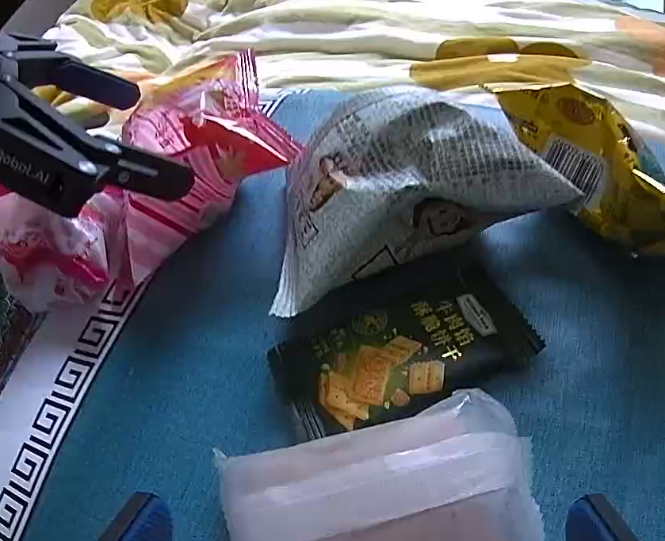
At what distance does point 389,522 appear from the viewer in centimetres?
10.6

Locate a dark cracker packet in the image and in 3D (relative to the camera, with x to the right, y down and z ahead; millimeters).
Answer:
[404, 354], at (25, 29, 165)

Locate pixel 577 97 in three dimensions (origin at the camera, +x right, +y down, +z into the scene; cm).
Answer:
(9.9, -7.7, 17.7)

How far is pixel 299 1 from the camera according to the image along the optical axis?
87.5cm

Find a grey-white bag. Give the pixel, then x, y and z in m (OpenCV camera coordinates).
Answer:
[404,187], at (0.024, -0.028, 0.160)

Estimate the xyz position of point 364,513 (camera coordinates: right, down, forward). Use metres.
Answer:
(0.007, 0.059, 0.108)

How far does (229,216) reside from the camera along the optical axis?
0.246 meters

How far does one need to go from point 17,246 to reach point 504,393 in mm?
237

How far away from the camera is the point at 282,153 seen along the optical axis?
8.10 inches

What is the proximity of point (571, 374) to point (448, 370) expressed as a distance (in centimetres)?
4.6

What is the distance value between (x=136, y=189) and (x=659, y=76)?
794 mm

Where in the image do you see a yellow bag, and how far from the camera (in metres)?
(602, 171), 0.173 metres

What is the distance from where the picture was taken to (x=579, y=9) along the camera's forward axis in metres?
0.737

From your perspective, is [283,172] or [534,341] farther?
[283,172]

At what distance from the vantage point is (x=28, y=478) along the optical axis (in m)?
0.167

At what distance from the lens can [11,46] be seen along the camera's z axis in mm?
180

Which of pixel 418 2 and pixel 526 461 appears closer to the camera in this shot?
pixel 526 461

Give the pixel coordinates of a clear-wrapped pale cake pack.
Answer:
(380,536)

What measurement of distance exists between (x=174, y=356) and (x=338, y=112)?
118 millimetres

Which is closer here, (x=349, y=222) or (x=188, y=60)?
(x=349, y=222)

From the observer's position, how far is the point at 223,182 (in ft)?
0.690
